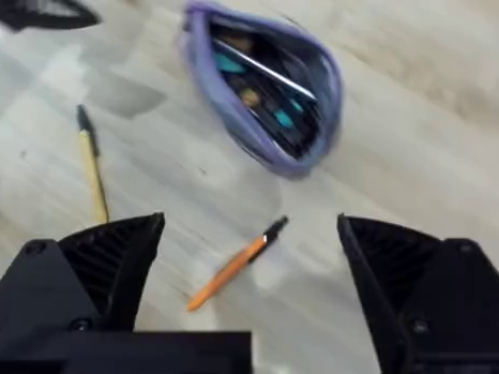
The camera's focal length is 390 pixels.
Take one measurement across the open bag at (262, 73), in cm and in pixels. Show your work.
Real size ≈ 11.1 cm
Opposite edges: (220, 116), (305, 31)
Size in the image = √((305 - 220)² + (116 - 31)²) = 120 px
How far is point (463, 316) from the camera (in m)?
0.11
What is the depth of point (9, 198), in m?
0.46
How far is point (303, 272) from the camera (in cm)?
42.5
